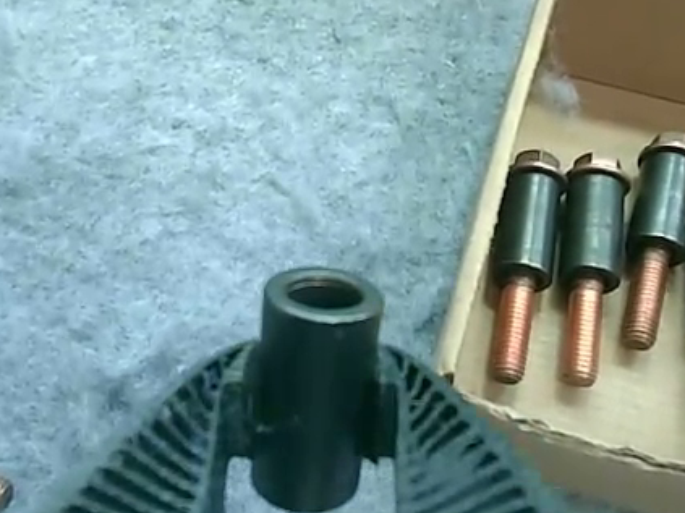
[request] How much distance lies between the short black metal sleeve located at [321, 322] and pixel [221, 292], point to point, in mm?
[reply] About 113 mm, straight-line.
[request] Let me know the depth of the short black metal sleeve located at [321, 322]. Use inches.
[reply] The depth is 4.4 in.
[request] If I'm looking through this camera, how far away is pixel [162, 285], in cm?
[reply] 22.1 cm.
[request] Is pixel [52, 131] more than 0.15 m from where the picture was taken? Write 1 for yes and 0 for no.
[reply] 1
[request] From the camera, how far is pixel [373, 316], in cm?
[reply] About 11.6 cm.
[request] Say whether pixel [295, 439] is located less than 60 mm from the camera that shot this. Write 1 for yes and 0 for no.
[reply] 0
